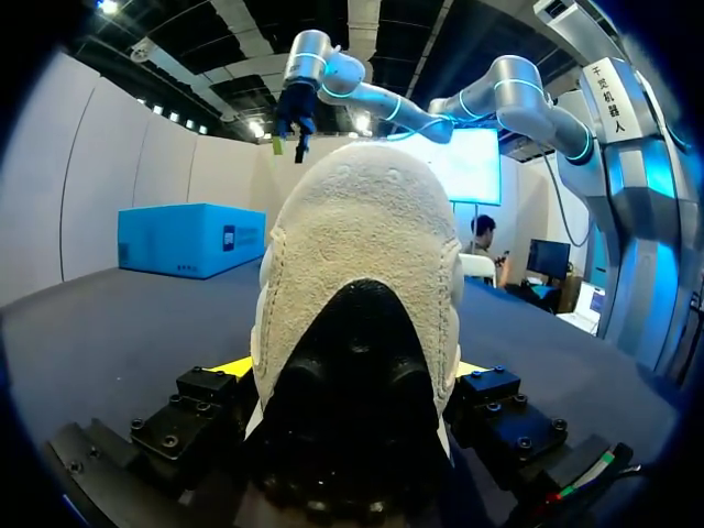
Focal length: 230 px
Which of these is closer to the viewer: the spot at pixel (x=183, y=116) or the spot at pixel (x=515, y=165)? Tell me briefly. The spot at pixel (x=515, y=165), by the look of it.
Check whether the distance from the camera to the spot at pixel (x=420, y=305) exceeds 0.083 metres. no
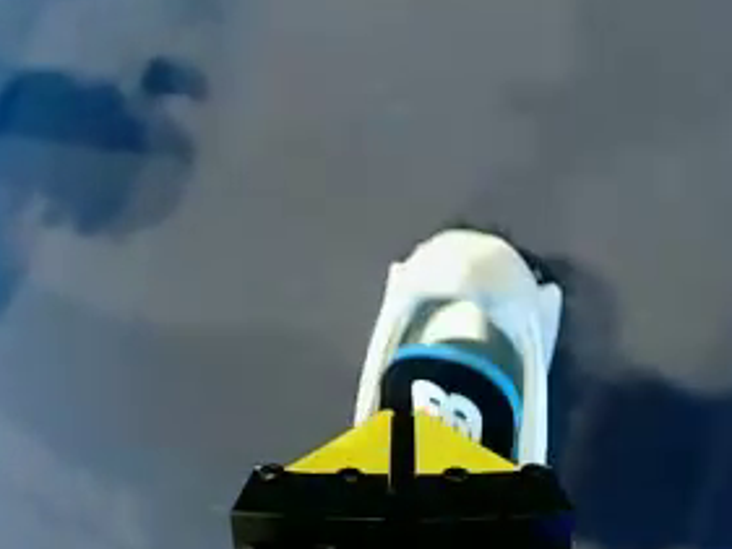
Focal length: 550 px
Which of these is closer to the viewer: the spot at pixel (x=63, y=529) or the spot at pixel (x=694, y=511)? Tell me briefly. The spot at pixel (x=694, y=511), by the look of it.
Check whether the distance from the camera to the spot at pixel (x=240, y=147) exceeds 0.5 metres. no
